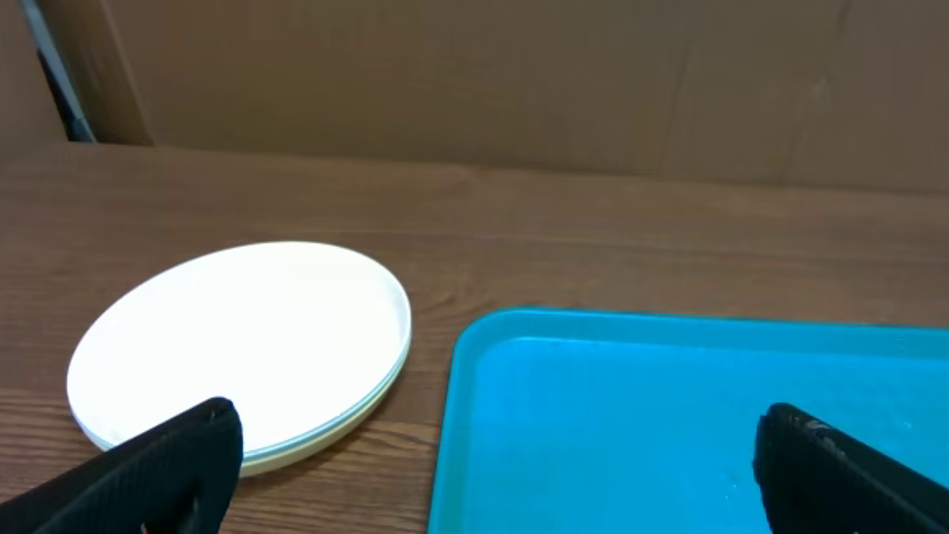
> which way to nudge the arm for the tray at column 608, row 403, left or right
right
> How far in front of the end effector tip, along its axis, is the white plate at column 270, row 326?
0.221 meters
> Suppose you drive the end effector forward by 0.2 meters. Would you still come up short of the tray at column 608, row 403?
no
